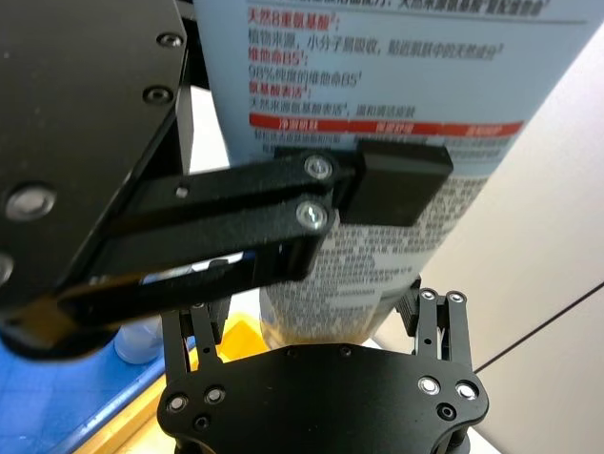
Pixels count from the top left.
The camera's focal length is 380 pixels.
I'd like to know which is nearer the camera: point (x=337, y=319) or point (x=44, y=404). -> point (x=337, y=319)
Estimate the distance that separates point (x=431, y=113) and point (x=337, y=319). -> about 2.5 inches
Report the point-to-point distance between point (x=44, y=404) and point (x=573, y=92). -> about 21.0 inches
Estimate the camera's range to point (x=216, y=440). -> about 3.2 inches
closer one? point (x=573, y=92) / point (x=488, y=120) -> point (x=488, y=120)
